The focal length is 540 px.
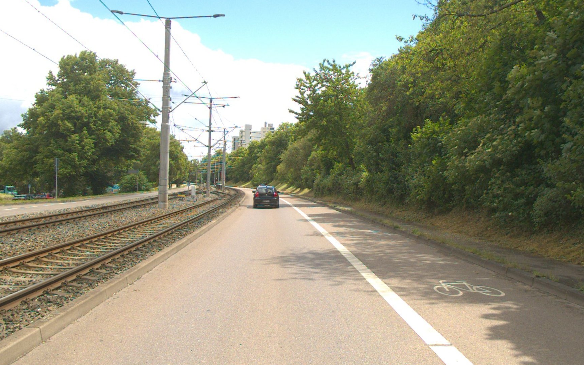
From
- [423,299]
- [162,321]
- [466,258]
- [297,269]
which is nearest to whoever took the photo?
[162,321]

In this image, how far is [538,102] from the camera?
12.4 metres

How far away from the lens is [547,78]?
13.2 m

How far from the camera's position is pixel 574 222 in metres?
12.0

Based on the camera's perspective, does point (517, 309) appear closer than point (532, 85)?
Yes

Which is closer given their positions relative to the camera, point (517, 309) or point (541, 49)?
point (517, 309)

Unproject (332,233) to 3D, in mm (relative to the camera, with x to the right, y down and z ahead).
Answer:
(1314, 1585, 17617)

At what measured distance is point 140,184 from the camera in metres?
80.2

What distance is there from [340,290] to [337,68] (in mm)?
37130

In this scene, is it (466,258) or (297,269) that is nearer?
(297,269)

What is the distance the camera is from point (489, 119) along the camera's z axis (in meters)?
14.7

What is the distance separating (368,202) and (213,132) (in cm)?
3183

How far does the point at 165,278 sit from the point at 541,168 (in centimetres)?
900

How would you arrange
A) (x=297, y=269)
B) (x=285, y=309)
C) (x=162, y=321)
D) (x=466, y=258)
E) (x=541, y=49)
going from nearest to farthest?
(x=162, y=321), (x=285, y=309), (x=297, y=269), (x=466, y=258), (x=541, y=49)

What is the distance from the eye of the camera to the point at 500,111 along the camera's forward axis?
49.7 feet

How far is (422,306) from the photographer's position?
7.11m

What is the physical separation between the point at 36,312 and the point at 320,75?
37964mm

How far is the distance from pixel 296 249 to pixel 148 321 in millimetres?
7245

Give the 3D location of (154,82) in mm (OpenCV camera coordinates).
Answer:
(-8025, -5581, 31851)

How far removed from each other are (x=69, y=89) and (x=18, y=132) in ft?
19.4

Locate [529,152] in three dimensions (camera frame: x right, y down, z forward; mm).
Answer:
(6011, -732, 13703)

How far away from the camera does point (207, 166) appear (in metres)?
61.6

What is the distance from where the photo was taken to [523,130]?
12868 millimetres
